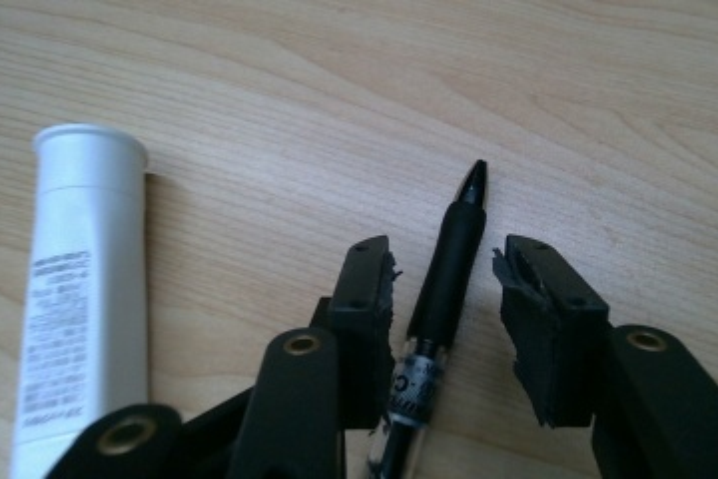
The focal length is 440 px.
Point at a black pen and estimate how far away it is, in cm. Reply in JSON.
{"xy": [433, 328], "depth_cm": 11.0}
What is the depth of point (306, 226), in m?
0.130
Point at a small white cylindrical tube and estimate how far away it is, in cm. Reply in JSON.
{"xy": [82, 344], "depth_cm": 9.8}
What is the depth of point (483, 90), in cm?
14.5
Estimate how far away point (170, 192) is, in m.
0.136
